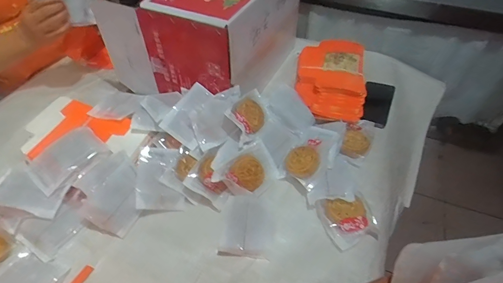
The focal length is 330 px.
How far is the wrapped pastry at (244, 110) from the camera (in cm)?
68.6
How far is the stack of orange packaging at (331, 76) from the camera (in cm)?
84.6
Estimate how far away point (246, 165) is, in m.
0.627
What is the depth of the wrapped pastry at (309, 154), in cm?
67.0
